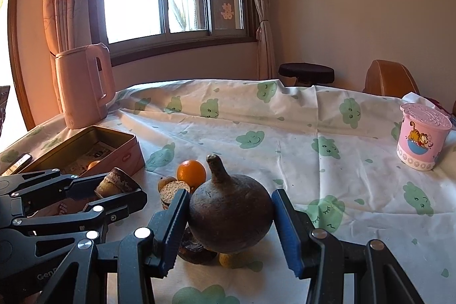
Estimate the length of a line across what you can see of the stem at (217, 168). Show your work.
Actual size ≈ 1.5 cm
Edges: (214, 154), (221, 182)
Apparent size = √((221 − 214)² + (182 − 154)²) = 29 px
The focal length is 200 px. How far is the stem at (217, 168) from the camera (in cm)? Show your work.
Distance = focal length × actual size / apparent size = 200 × 1.5 / 29 = 10.3 cm
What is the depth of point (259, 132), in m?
0.358
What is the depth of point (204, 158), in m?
0.287
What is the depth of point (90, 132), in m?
0.325
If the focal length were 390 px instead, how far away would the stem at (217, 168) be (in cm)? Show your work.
Distance = focal length × actual size / apparent size = 390 × 1.5 / 29 = 20.2 cm
